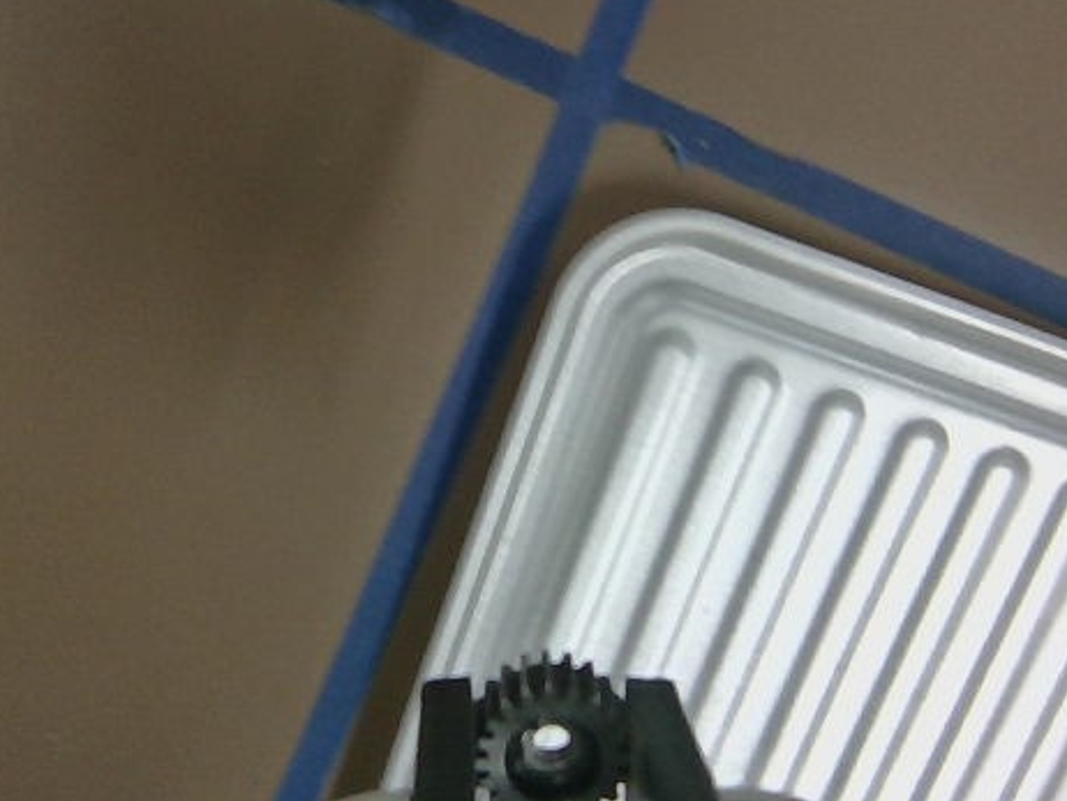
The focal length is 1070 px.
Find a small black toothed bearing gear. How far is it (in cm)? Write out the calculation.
Position in the image: (548, 719)
Endpoints: (479, 740), (627, 740)
Size in pixels = 627 - 479 = 148 px
Physical size ≈ 2.0 cm
Distance from the camera = focal length × physical size / size in pixels = 1070 × 2.0 / 148 = 14.5 cm
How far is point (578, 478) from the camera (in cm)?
24.9
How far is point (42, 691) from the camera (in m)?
0.272
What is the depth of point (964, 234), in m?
0.243
